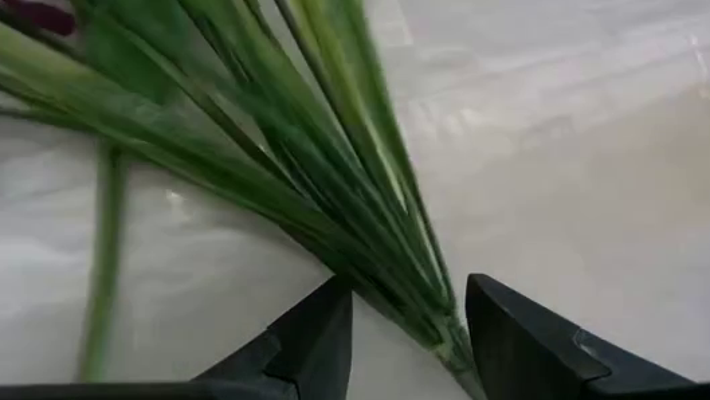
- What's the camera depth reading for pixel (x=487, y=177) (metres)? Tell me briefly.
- It's 0.135 m away.
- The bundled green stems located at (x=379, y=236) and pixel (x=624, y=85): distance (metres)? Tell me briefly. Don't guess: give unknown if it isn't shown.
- approx 0.112 m
